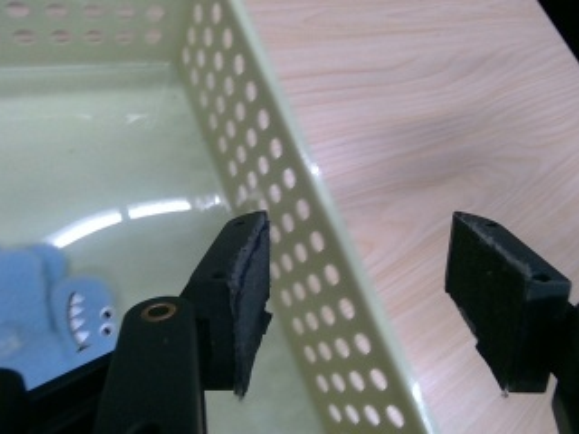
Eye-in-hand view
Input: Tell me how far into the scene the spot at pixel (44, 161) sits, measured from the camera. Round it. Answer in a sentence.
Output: From the lens, the spot at pixel (44, 161) is about 8 in away.
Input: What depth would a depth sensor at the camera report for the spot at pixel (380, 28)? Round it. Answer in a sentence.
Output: Looking through the camera, the spot at pixel (380, 28) is about 14 in away.
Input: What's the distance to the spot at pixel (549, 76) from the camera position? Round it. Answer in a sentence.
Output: The estimated depth of the spot at pixel (549, 76) from the camera is 17 in.
